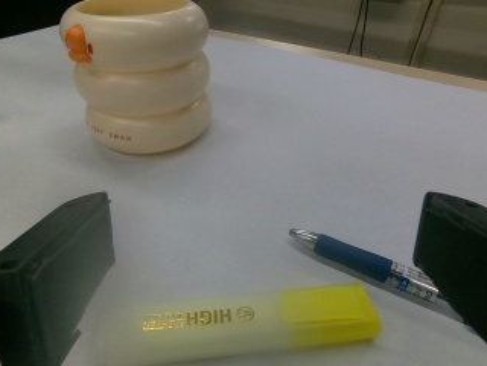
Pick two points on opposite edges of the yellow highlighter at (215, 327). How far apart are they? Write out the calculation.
Physical span ≈ 12.3 cm
Opposite edges: (96, 340), (374, 310)
Span in pixels = √((374 - 96)² + (340 - 310)²) = 280 px
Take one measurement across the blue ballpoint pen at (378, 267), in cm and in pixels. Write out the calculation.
Physical span ≈ 1.2 cm
Opposite edges: (374, 280), (383, 257)
Span in pixels = √((383 - 374)² + (280 - 257)²) = 25 px
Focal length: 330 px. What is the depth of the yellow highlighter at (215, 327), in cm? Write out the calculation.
Distance from the camera = focal length × physical span / span in pixels = 330 × 12.3 / 280 = 14.5 cm
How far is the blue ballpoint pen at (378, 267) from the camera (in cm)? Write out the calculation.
Distance from the camera = focal length × physical span / span in pixels = 330 × 1.2 / 25 = 15.8 cm
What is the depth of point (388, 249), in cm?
18.5
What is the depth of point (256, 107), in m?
0.321
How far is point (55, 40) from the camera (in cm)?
49.2
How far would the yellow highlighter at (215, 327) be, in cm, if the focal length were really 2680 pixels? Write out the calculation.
Distance from the camera = focal length × physical span / span in pixels = 2680 × 12.3 / 280 = 117.7 cm
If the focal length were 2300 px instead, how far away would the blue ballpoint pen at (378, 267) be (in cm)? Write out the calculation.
Distance from the camera = focal length × physical span / span in pixels = 2300 × 1.2 / 25 = 110.4 cm
